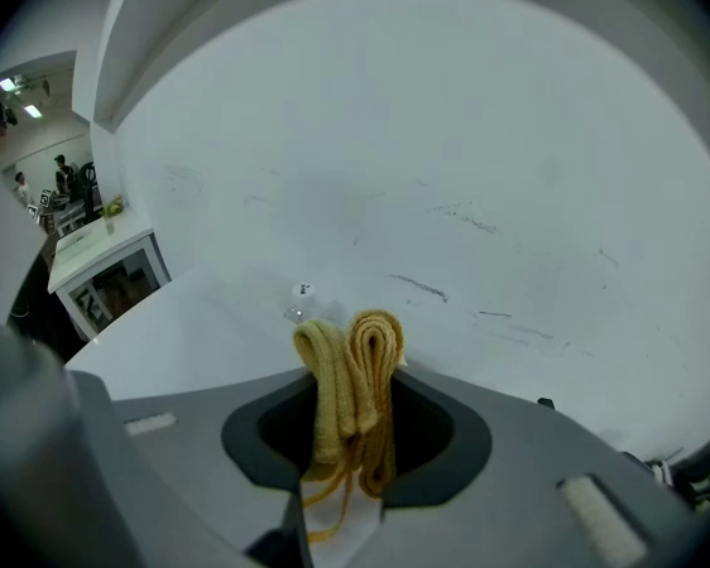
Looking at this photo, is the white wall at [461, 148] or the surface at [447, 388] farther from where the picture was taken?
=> white wall at [461, 148]
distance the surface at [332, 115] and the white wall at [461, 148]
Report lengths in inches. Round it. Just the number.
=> 6
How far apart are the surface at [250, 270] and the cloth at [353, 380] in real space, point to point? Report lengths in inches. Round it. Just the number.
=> 15
